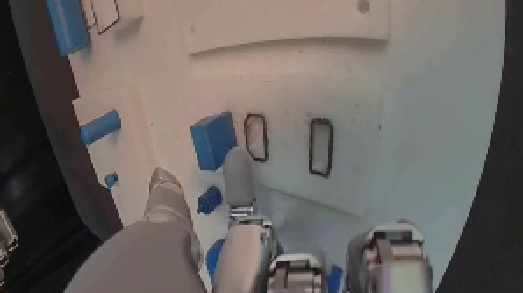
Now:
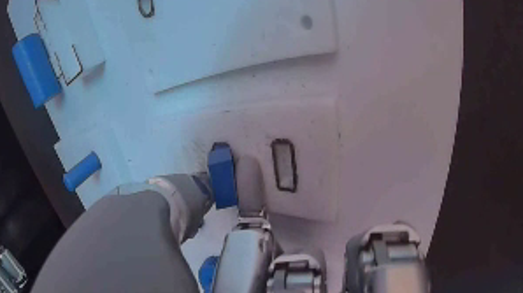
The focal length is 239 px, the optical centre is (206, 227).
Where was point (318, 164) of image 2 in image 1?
[355, 151]
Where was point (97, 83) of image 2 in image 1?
[130, 39]
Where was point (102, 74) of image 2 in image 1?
[138, 30]
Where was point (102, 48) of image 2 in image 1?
[142, 3]
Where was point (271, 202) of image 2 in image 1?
[299, 185]
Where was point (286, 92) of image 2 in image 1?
[332, 72]
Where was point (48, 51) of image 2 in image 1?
[82, 0]
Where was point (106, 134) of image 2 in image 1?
[131, 93]
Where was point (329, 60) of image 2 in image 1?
[379, 47]
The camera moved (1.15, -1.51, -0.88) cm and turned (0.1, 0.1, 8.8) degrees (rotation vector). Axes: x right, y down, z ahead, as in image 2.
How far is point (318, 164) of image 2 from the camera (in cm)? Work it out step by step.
In image 1: (355, 151)
Lens distortion: too large to triangulate
Depth by eye ≈ 11.0 cm
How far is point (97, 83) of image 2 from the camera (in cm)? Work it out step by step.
In image 1: (130, 39)
Lens distortion: too large to triangulate
Depth by eye ≈ 17.8 cm
